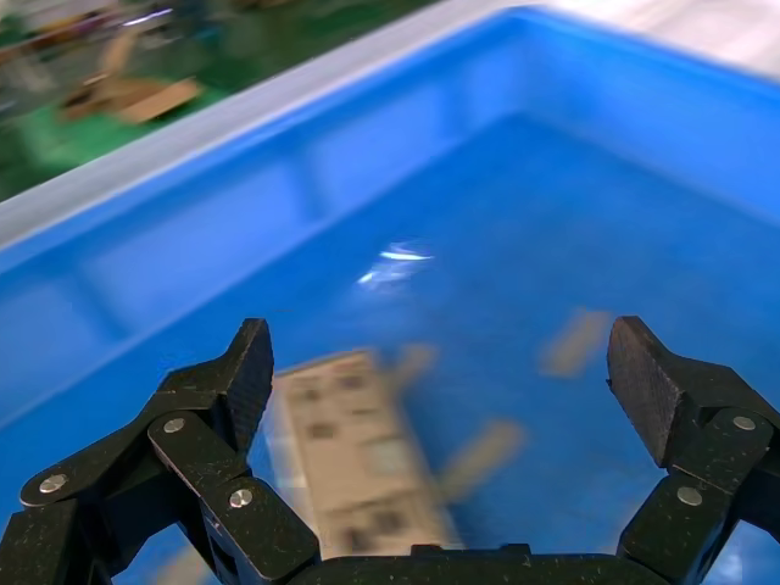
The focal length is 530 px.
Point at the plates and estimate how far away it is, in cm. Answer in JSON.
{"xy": [358, 456], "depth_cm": 19.2}
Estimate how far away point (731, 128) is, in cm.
29.3
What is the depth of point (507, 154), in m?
0.352
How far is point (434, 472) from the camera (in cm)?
21.4
